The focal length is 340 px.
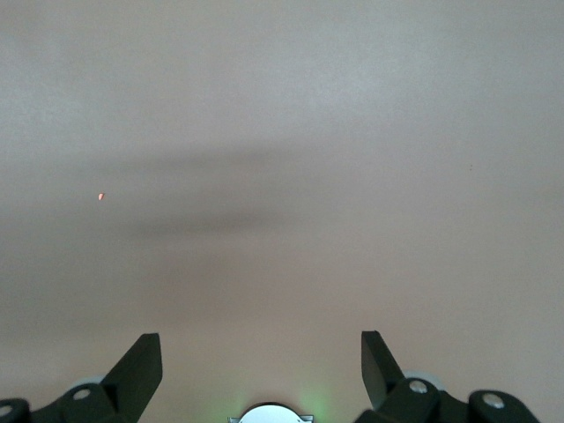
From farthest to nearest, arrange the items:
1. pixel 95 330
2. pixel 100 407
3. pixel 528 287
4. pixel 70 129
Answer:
pixel 95 330 > pixel 528 287 > pixel 70 129 > pixel 100 407

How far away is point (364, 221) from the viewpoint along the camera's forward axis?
0.613 meters

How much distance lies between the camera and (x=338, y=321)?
0.671 meters

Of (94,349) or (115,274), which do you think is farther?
(94,349)

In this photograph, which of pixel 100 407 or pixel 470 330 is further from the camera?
pixel 470 330

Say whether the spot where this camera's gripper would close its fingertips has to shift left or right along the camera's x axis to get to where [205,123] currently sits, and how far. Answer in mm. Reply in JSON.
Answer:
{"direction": "left", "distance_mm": 120}

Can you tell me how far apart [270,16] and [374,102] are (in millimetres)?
212

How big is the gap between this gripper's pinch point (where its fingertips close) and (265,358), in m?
0.585

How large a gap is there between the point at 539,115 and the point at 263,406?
0.759 meters

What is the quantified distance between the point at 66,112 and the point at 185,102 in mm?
204

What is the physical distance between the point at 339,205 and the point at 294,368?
0.358 m

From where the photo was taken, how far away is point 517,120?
0.560 meters

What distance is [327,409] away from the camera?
28.84 inches

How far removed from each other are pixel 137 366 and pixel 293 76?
0.509 metres

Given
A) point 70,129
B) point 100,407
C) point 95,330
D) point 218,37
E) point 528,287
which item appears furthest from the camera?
point 95,330

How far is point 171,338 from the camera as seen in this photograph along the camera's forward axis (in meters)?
0.688

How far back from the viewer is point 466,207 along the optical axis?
602 millimetres

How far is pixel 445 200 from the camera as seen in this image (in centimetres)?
59.9

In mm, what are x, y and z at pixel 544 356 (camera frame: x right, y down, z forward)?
(527, 291, 685)

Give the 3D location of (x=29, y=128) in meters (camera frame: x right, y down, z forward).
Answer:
(-0.435, -0.145, 0.577)

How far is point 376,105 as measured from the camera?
0.557 meters

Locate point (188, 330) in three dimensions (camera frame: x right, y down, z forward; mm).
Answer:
(-193, 235, 682)

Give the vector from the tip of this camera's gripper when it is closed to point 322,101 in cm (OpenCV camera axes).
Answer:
(7.3, -24.2, 39.3)

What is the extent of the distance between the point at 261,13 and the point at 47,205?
50.2 centimetres

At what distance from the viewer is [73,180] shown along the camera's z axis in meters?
0.601

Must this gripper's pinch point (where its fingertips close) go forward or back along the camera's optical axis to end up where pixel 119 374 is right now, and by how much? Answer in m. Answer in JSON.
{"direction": "back", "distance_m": 0.048}

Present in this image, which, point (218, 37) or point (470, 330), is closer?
point (218, 37)
